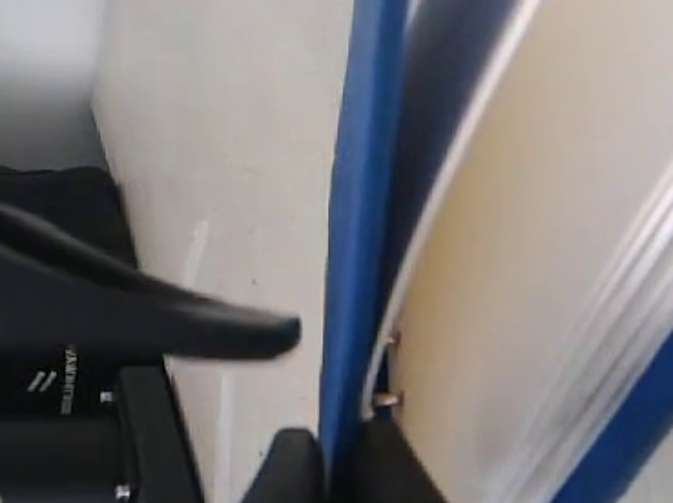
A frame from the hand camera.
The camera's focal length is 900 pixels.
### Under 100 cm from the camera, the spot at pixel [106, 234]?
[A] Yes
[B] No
A

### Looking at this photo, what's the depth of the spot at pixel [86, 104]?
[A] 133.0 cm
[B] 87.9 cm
B

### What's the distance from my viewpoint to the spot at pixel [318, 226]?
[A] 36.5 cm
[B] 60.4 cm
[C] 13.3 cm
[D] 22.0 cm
A

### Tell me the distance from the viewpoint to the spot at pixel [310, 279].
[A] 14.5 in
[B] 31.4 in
A

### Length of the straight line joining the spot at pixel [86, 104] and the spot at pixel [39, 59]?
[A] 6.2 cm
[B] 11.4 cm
A

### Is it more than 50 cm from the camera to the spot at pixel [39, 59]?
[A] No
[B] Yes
B

